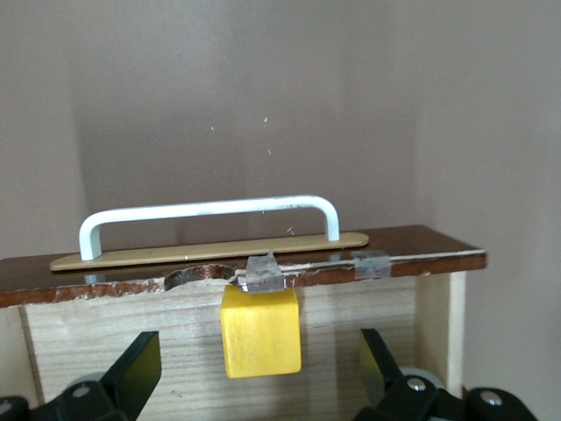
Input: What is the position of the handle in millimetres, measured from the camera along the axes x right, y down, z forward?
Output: (-121, 21, 212)
